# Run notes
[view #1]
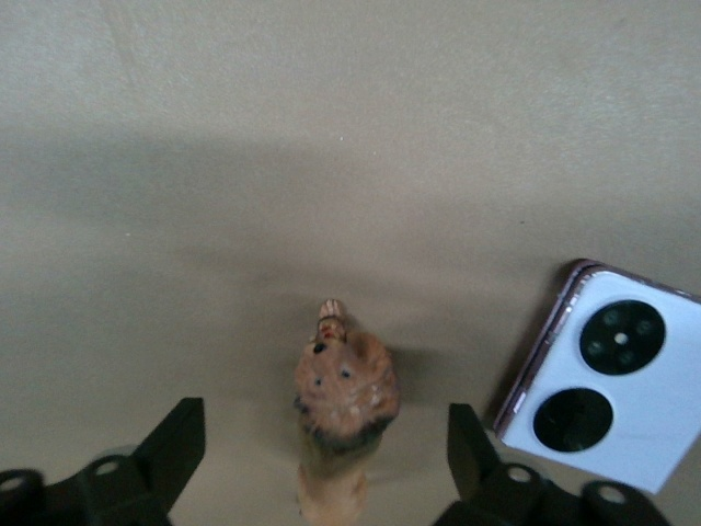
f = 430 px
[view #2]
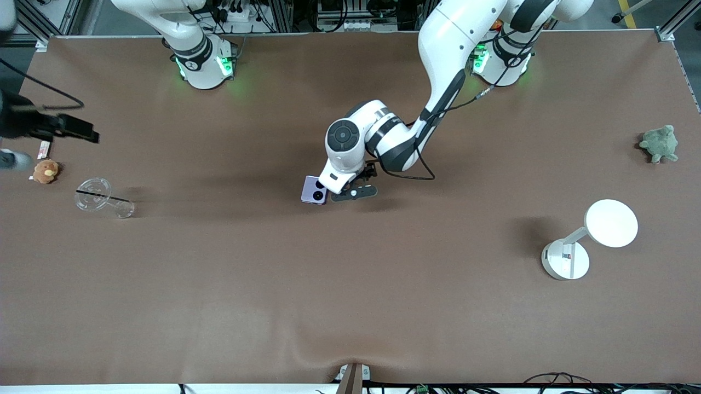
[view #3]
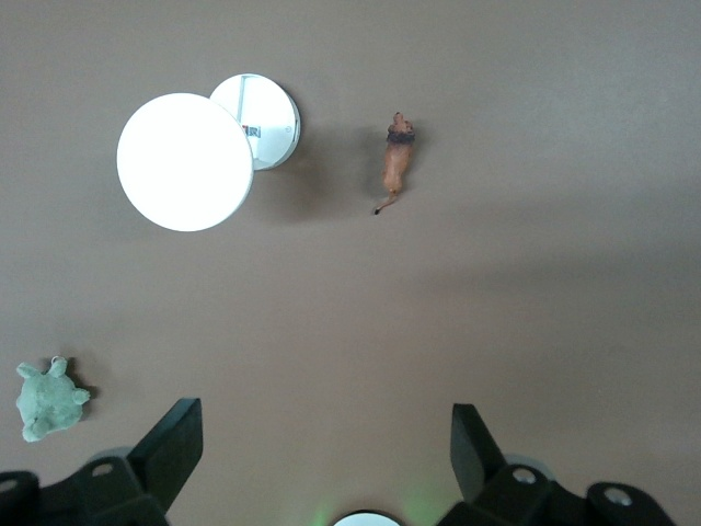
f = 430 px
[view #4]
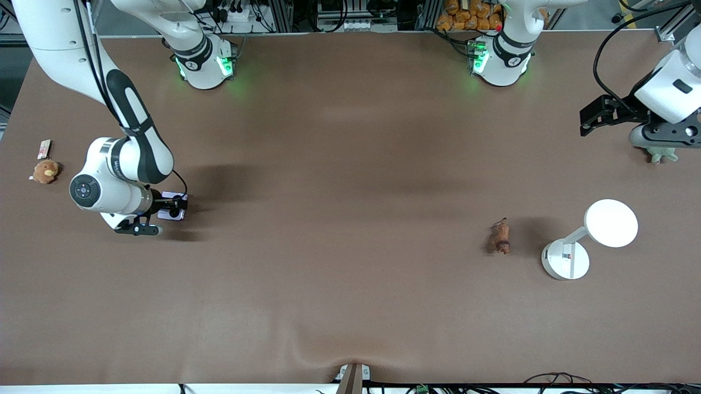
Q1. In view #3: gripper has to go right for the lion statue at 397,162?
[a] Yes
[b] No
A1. a

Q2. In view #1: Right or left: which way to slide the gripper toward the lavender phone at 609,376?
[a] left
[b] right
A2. b

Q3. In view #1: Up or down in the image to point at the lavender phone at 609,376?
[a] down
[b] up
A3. b

